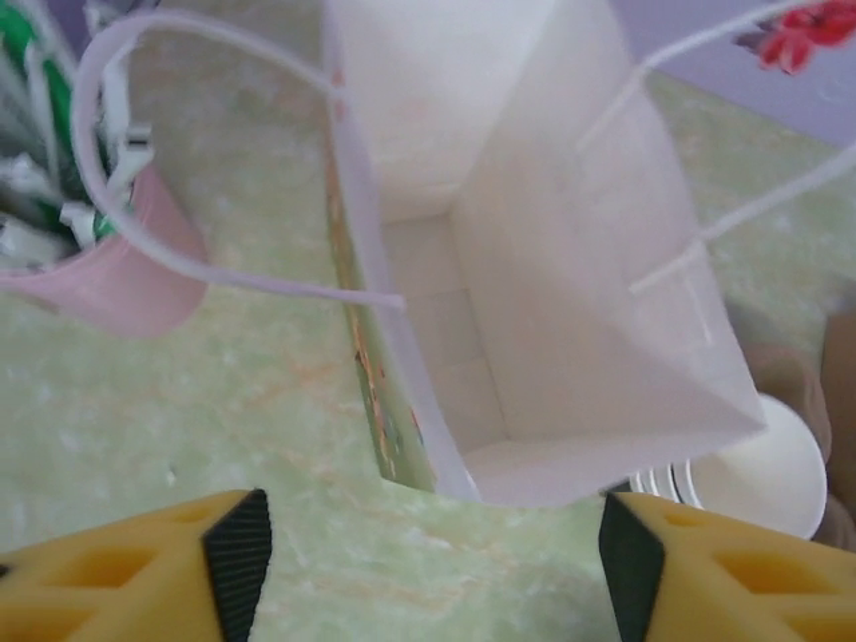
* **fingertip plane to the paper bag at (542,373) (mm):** 225
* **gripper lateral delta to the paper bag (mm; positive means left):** -71
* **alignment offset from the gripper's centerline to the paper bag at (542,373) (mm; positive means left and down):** [-71, 131]
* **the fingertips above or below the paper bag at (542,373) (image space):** below
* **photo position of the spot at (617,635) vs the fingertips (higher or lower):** lower
